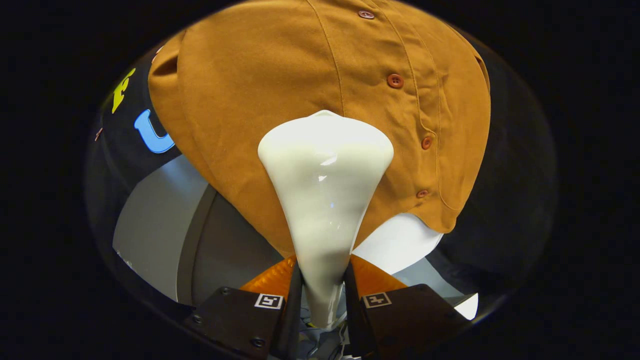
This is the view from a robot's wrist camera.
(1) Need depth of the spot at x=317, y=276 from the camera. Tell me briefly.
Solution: The spot at x=317, y=276 sits about 4.2 inches away.
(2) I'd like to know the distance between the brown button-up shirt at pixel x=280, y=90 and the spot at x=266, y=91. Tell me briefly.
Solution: Around 0.5 inches, point to point.
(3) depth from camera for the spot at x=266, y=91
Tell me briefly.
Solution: Its depth is about 4.2 inches.
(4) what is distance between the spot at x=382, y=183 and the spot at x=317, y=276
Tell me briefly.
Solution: Roughly 4.7 inches.
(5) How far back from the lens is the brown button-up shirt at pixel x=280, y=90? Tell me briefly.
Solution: The depth is 4.3 inches.
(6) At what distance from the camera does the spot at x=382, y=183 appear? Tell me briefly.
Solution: That's 6.5 inches.
